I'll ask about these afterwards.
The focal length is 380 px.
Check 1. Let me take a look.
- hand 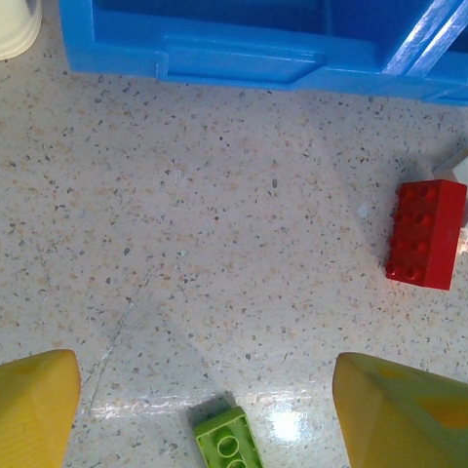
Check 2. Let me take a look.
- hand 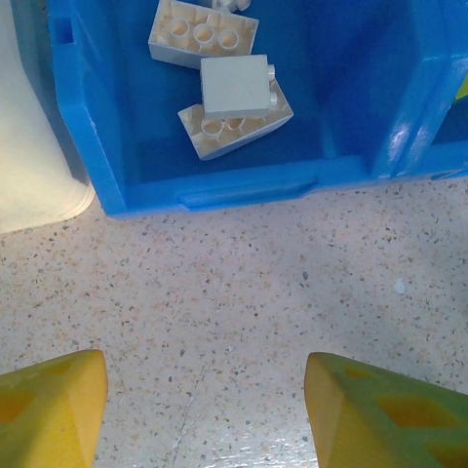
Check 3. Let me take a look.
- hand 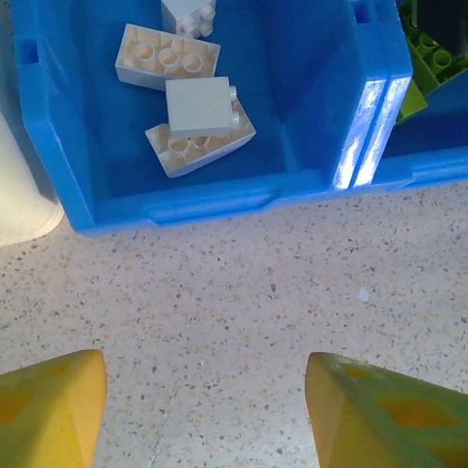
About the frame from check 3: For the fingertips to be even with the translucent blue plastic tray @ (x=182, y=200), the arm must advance 122 millimeters.
